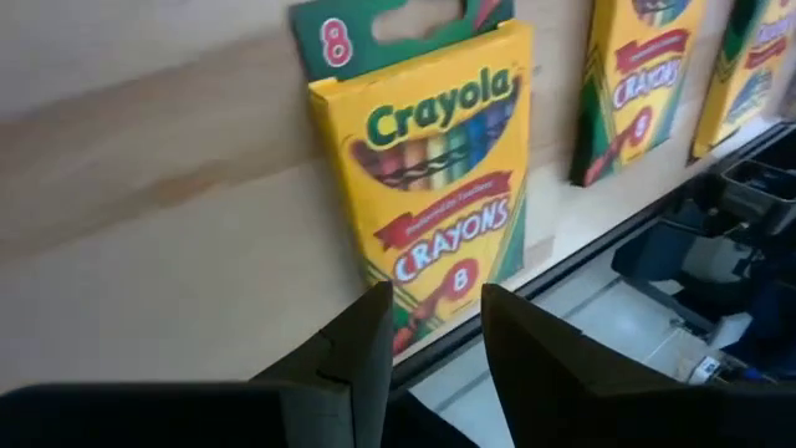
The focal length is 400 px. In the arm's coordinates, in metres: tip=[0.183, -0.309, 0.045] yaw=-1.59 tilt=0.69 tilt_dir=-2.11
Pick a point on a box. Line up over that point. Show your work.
Box: pixel (428, 187)
Going straight down, the gripper lands at: (391, 252)
Gap right in the picture ~ 0.015 m
Gap up in the picture ~ 0.017 m
Picture right, in the arm's axes = (cos(yaw), sin(yaw)) = (cos(-1.59), sin(-1.59)) = (-0.019, -1.000)
Picture up, in the arm's axes = (-sin(yaw), cos(yaw)) = (1.000, -0.019)
Move = gap right * picture right + gap up * picture up = 0.015 * (-0.019, -1.000) + 0.017 * (1.000, -0.019) = (0.017, -0.015) m
New position = tip + move = (0.183, -0.309) + (0.017, -0.015) = (0.200, -0.324) m
Length of the move = sqrt(0.017**2 + (-0.015)**2) = 0.023 m
Lined up to begin with (within 0.02 m)? 0.023 >= 0.02, so no
